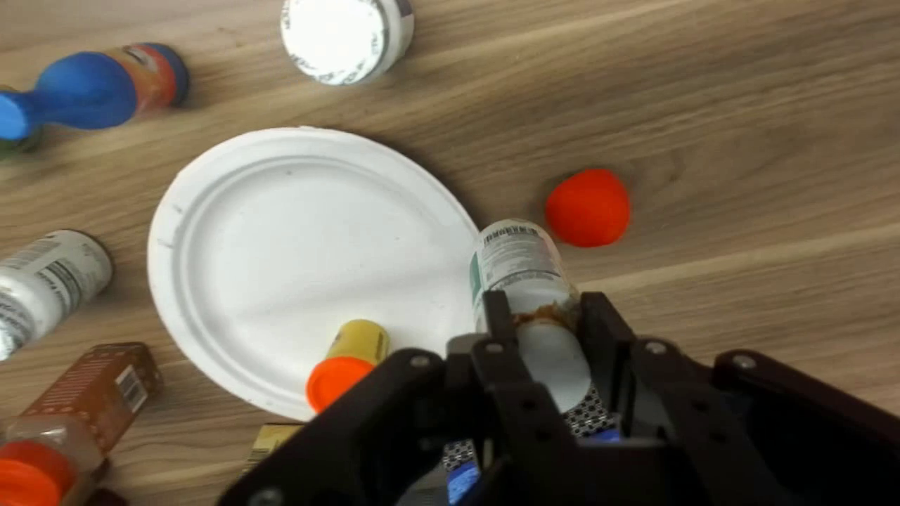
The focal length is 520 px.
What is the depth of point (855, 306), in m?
0.336
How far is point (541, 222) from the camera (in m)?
0.319
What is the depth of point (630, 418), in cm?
12.8
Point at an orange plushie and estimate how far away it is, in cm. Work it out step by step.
Position in the image: (590, 209)
Endpoints: (545, 208), (630, 208)
Apparent size = 630 − 545 = 85 px
Physical size ≈ 4.7 cm
Distance from the camera = focal length × physical size / apparent size = 520 × 4.7 / 85 = 28.8 cm
